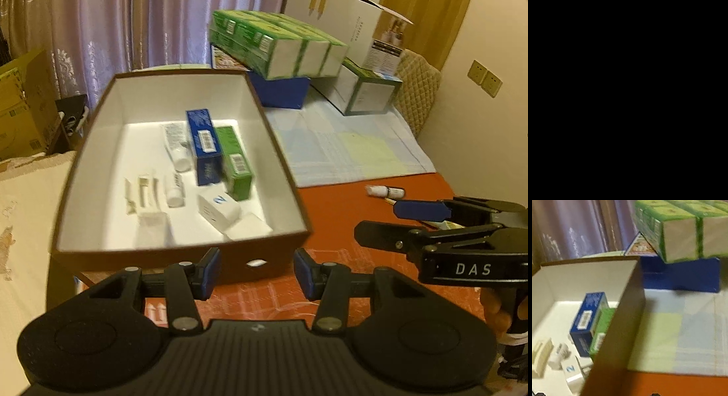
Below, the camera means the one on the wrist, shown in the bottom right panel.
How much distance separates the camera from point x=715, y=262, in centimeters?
About 47.6 cm.

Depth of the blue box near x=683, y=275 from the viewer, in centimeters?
Roughly 51.8 cm from the viewpoint.

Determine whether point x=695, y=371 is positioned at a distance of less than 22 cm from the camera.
no

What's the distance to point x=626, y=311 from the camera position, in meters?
Maybe 0.358 m.

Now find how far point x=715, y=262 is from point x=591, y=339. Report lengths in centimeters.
approx 31.3 cm

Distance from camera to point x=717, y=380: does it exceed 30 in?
no

